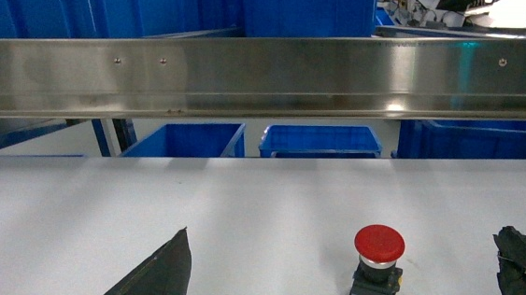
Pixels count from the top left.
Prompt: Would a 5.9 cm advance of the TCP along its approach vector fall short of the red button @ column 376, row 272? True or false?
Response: True

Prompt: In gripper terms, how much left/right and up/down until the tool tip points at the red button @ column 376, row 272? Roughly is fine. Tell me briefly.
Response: It needs 5 cm right and 14 cm down.

